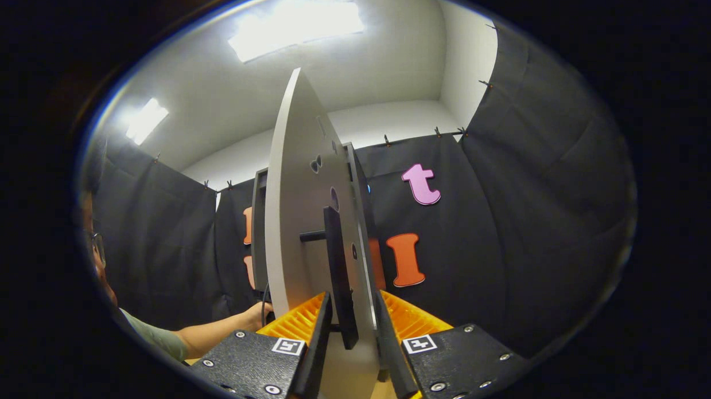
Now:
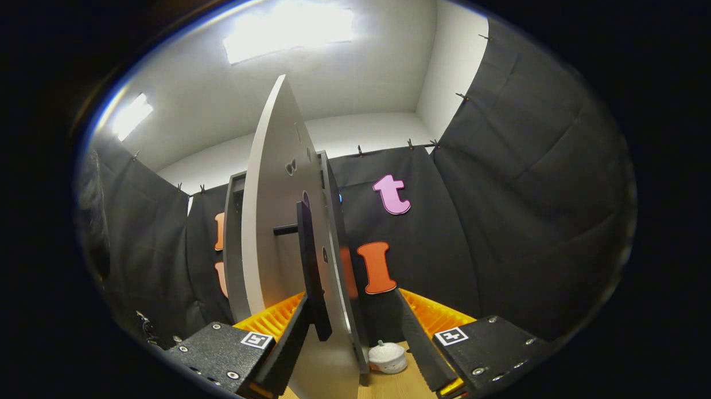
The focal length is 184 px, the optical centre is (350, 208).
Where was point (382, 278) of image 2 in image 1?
[411, 271]
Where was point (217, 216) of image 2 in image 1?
[245, 211]
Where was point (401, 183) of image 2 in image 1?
[431, 172]
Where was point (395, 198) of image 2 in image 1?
[424, 188]
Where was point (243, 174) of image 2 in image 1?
[266, 171]
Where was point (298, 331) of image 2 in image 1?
[324, 334]
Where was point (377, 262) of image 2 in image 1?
[407, 254]
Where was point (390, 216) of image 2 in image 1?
[420, 206]
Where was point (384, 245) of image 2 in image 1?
[414, 237]
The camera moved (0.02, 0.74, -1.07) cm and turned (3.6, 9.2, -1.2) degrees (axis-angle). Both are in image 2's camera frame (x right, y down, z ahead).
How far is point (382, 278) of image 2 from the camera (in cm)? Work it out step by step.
Same point in image 1: (411, 271)
Lens distortion: too large to triangulate
Depth by eye ≈ 61.6 cm
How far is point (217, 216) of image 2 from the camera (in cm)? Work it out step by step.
Same point in image 1: (245, 211)
Lens distortion: too large to triangulate
Depth by eye ≈ 82.3 cm
